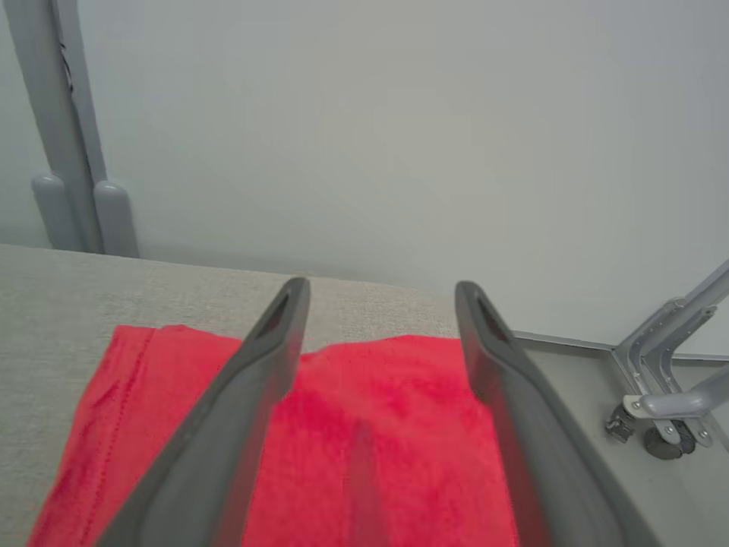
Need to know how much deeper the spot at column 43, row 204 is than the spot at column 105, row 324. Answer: 26.7 cm
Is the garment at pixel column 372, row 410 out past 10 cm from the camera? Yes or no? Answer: Yes
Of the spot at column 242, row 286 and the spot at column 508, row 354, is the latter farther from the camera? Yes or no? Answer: No
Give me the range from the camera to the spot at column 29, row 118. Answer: 41.9 cm
